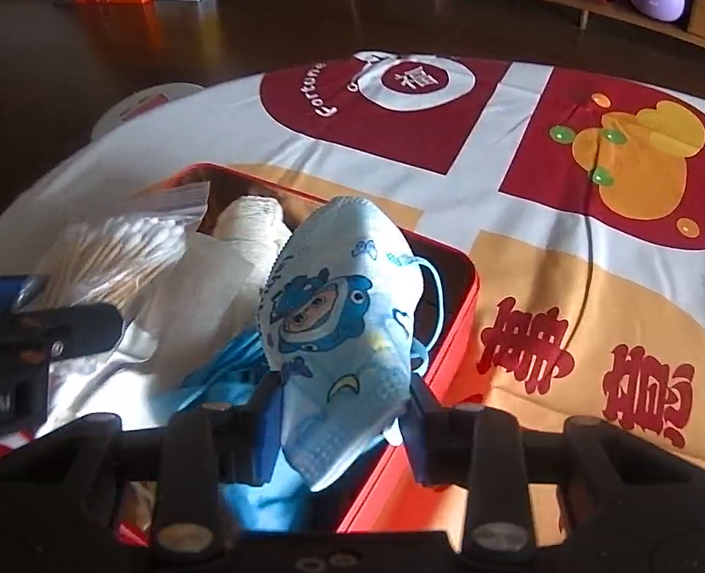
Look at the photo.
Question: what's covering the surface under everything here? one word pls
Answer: Tablecloth

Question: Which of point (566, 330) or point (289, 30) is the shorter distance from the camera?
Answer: Point (566, 330) is the nearer one.

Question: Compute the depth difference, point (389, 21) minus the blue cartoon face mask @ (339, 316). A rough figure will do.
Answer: Looks like 141 centimeters.

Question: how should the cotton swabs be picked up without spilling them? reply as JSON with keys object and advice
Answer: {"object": "bag of cotton swabs", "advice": "Grip the plastic bag gently and keep its opening facing up so the swabs stay inside."}

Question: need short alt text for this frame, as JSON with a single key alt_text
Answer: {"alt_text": "A gripper holds a light blue cartoon-print face mask above a red-rimmed box of supplies."}

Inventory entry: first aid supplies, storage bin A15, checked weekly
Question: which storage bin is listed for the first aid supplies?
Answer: The first aid supplies are listed in storage bin A15.

